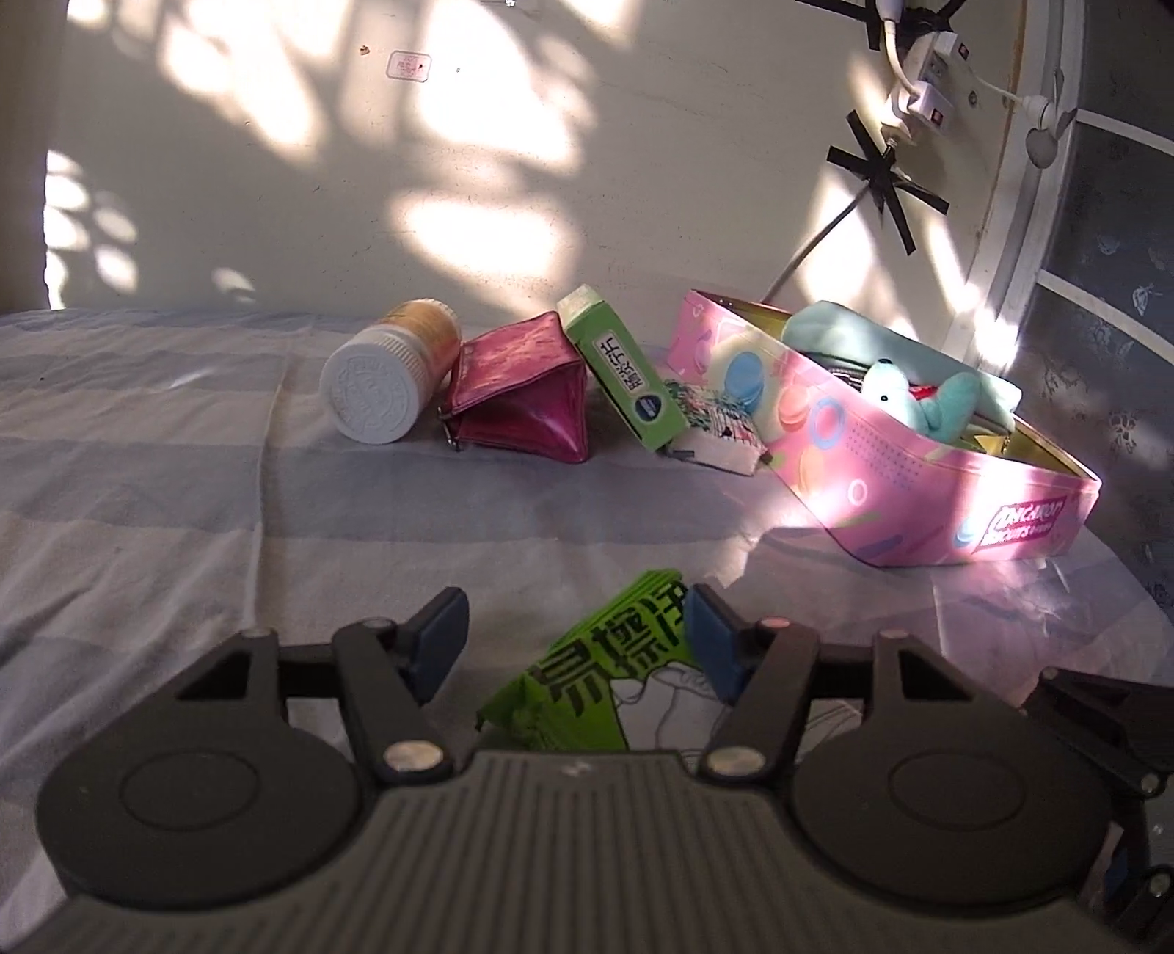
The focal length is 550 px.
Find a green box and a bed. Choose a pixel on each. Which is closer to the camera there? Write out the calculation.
Green box: pixel (624, 382), depth ≈ 26.3 cm
Bed: pixel (147, 470), depth ≈ 18.4 cm
Compare the depths: 18.4 < 26.3
Closer: bed
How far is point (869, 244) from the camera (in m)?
0.53
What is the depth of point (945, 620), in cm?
21.7
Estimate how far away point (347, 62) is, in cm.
30.5
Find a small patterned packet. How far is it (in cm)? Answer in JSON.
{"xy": [716, 430], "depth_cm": 29.3}
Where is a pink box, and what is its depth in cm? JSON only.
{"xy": [881, 470], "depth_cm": 23.3}
